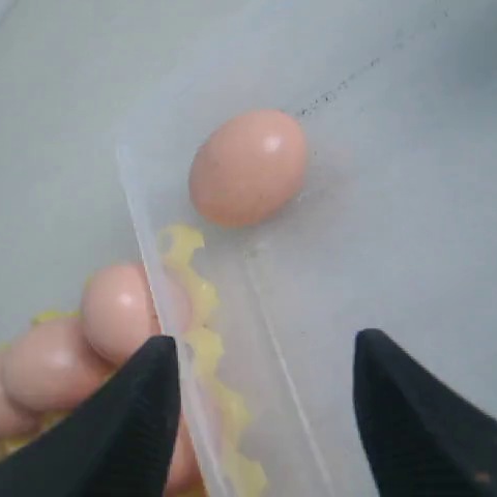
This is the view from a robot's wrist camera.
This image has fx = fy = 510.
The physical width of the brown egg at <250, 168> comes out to 54 mm.
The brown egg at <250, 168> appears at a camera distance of 195 mm.
